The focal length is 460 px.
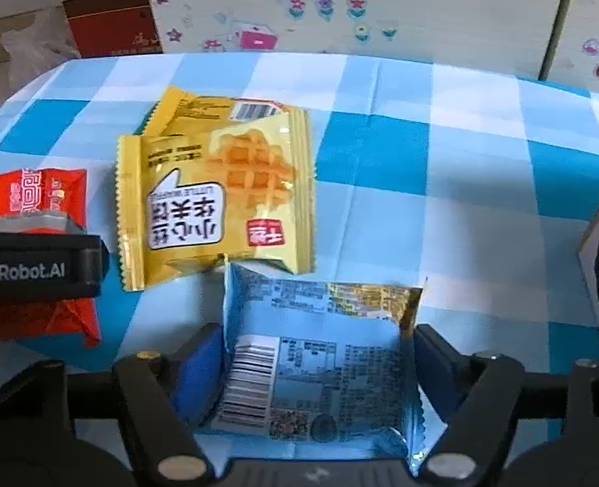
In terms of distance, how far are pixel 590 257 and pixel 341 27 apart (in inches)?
7.79

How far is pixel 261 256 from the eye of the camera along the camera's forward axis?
0.581 ft

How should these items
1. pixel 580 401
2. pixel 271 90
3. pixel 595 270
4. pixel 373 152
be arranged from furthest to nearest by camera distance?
pixel 271 90 → pixel 373 152 → pixel 595 270 → pixel 580 401

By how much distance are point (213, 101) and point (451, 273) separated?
14.8 cm

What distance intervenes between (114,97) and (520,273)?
261mm

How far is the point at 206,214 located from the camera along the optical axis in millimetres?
180

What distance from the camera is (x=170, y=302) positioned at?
0.182 m

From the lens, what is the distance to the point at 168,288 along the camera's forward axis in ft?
0.610

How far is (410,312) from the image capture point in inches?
5.37

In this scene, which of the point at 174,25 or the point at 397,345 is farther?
the point at 174,25

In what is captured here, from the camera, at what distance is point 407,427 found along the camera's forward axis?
0.398 feet

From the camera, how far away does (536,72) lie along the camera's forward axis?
257 mm

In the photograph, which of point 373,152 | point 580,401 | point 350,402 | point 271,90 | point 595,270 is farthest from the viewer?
point 271,90

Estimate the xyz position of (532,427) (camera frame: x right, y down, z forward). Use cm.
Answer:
(7.6, 6.1, 12.8)

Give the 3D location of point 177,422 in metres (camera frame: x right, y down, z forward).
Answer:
(-0.020, 0.029, 0.069)

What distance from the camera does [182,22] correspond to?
10.94 inches

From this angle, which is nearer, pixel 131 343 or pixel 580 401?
pixel 580 401

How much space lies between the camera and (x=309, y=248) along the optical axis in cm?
18.3

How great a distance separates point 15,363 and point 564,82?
35.3cm

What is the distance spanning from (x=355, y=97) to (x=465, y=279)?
0.128 meters

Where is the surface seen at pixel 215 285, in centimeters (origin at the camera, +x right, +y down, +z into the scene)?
(-3.4, 1.7, 18.5)

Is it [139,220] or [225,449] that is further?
[139,220]

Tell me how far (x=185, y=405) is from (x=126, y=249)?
0.334 ft
